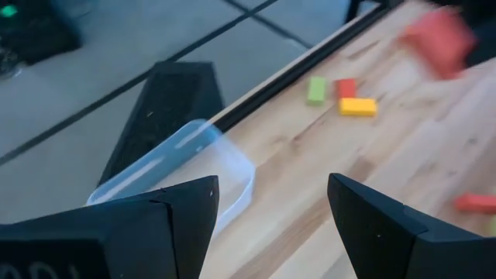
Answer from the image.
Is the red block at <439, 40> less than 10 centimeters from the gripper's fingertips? Nope.
